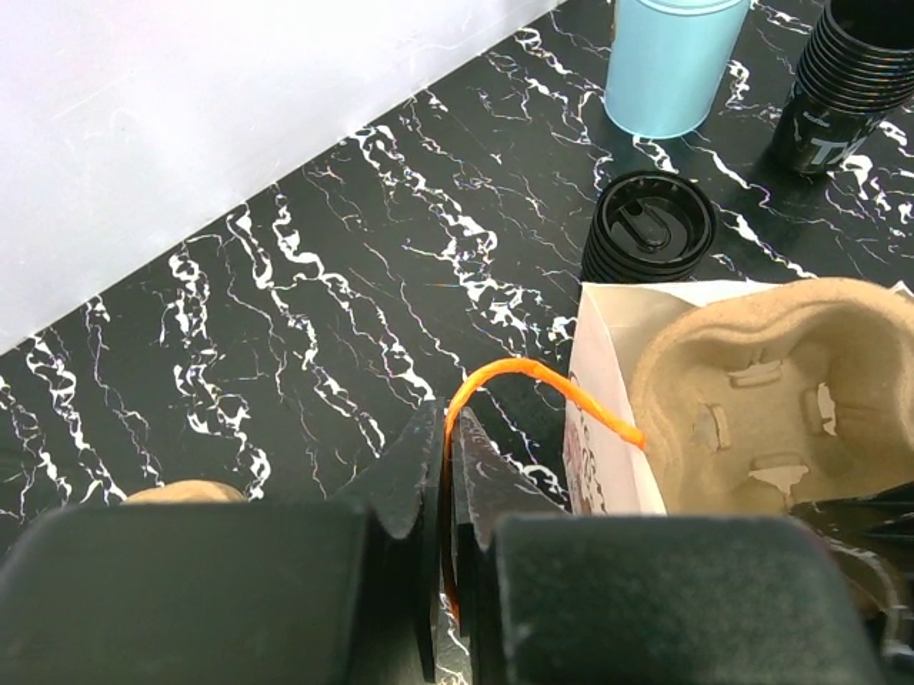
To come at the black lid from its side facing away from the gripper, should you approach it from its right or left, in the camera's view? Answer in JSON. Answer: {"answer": "right"}
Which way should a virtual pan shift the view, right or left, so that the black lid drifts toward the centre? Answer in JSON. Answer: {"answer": "right"}
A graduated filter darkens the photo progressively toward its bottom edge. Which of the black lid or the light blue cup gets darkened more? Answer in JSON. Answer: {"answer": "the black lid"}
